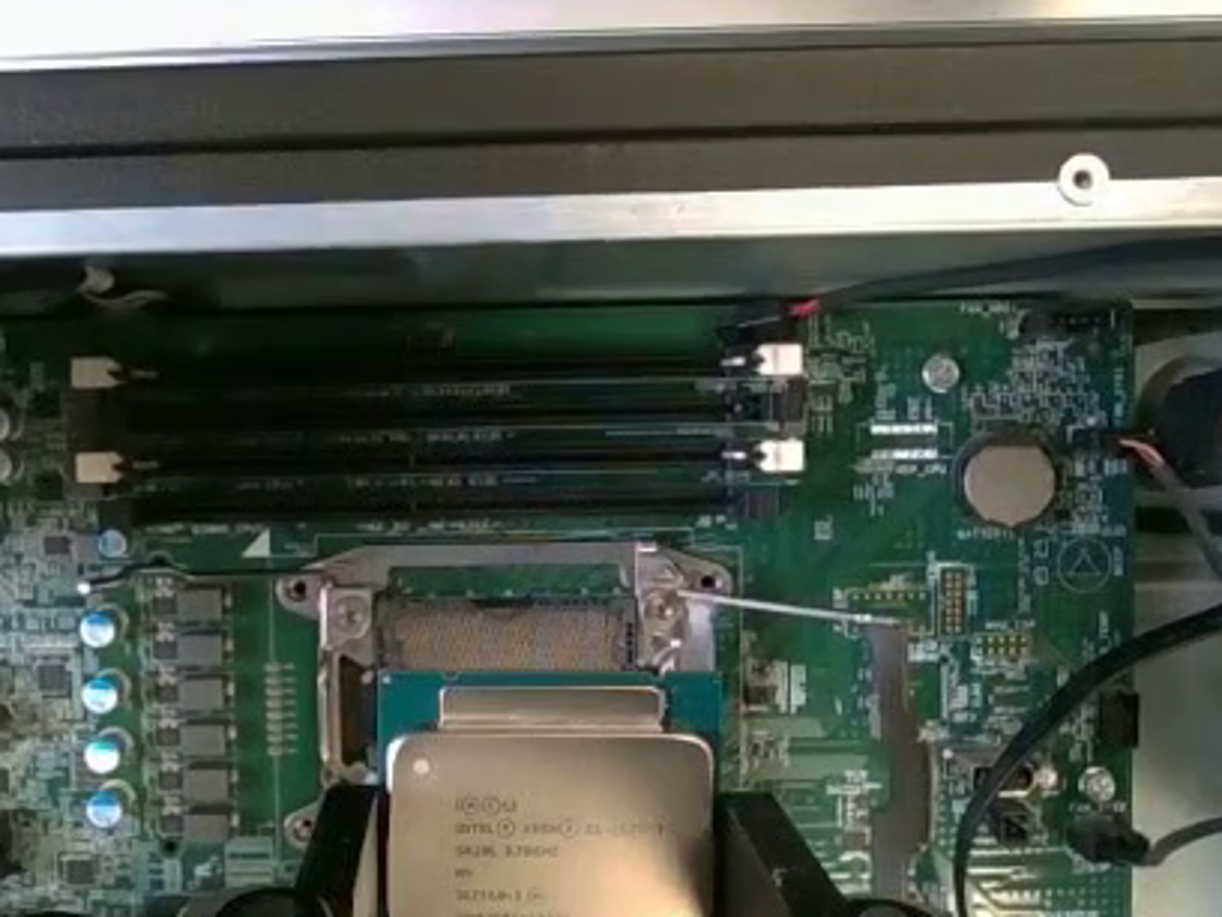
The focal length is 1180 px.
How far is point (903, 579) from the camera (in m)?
0.268
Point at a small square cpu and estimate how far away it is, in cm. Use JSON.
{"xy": [552, 795], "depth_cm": 14.3}
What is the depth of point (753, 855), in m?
0.130
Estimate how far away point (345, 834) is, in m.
0.134
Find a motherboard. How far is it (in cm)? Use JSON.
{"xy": [193, 570], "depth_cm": 27.1}
